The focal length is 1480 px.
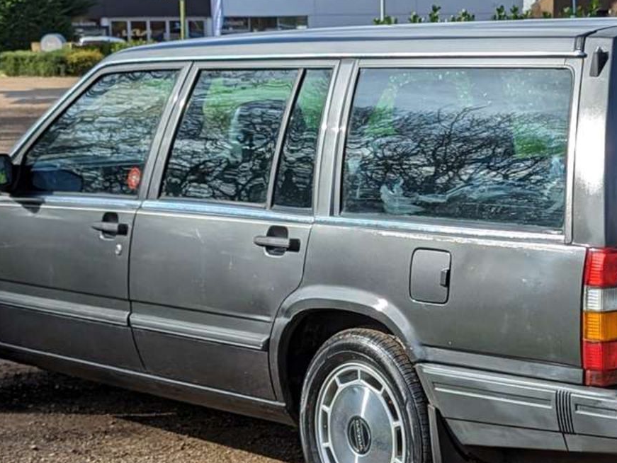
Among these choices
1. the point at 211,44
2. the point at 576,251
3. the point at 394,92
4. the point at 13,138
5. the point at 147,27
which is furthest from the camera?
the point at 147,27

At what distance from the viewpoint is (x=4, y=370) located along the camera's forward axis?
327 inches

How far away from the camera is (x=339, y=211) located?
528 cm

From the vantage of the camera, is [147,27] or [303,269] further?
[147,27]

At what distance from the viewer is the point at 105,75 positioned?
667cm

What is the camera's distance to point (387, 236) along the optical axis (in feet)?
16.5

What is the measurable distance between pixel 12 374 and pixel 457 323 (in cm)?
402

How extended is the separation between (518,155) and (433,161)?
372 mm

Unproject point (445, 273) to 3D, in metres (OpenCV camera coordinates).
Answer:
(0.44, 0.14, 4.81)

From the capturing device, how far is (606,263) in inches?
173

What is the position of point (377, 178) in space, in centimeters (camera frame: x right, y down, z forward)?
(24, -19, 521)

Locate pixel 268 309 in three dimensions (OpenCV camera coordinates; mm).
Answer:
(-148, 289, 5495)

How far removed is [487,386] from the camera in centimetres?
466

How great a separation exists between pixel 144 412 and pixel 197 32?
74.9 meters

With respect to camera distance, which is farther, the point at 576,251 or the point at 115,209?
the point at 115,209

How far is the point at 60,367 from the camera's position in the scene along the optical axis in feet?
21.9

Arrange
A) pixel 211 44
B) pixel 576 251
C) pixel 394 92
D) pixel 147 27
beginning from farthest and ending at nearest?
pixel 147 27 → pixel 211 44 → pixel 394 92 → pixel 576 251

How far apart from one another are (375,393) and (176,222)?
4.06 feet

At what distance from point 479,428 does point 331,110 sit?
4.49 ft

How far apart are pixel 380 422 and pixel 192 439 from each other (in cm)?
177

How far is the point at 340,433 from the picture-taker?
17.4 feet

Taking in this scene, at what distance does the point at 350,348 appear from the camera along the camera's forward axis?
5.14 m

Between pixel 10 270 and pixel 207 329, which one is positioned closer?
pixel 207 329
